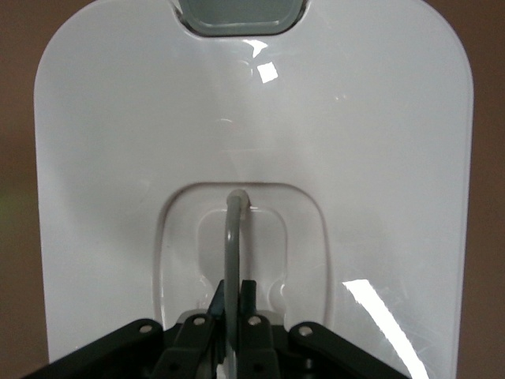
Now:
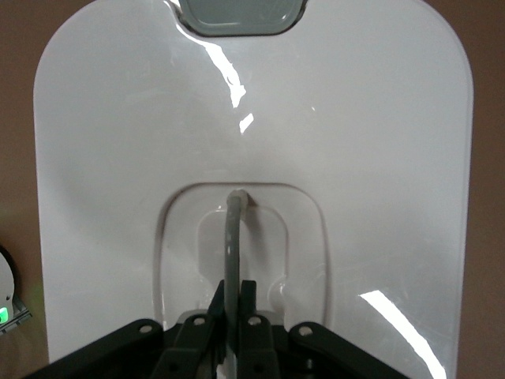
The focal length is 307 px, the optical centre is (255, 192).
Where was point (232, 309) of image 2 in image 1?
on the gripper
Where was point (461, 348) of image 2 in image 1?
hidden
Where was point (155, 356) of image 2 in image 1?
on the gripper
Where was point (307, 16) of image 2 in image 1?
moved
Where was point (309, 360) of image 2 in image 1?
on the gripper
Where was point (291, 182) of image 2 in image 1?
moved
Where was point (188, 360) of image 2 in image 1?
on the gripper
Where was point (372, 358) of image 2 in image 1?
on the gripper
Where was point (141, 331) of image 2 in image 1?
on the gripper
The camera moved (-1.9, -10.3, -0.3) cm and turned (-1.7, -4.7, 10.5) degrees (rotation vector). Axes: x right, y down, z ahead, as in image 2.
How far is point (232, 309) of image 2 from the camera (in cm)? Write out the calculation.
In image 1: it moves with the camera, so can't triangulate
Depth by eye: about 13.2 cm
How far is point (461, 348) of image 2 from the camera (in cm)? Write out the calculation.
In image 1: hidden, so can't triangulate
Depth by eye: about 41.0 cm
